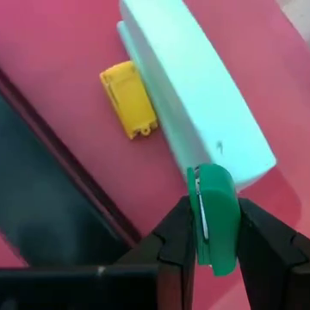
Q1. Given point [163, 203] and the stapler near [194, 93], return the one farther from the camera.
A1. point [163, 203]

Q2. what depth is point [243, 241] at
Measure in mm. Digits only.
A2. 85

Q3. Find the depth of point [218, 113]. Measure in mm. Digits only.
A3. 118

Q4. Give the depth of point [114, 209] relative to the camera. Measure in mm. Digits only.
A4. 153

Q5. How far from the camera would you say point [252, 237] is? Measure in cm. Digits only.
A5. 7.7

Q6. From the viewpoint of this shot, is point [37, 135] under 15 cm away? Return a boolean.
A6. True

